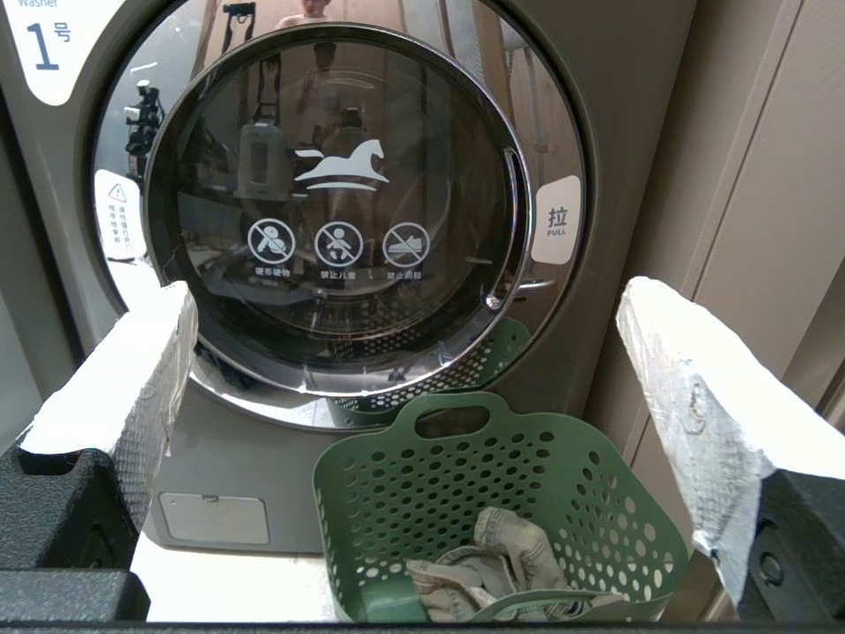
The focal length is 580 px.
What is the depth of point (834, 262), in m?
0.627
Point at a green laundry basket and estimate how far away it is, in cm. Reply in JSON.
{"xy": [405, 485], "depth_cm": 80.0}
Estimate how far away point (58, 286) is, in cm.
73.2
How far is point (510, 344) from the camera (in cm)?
70.6
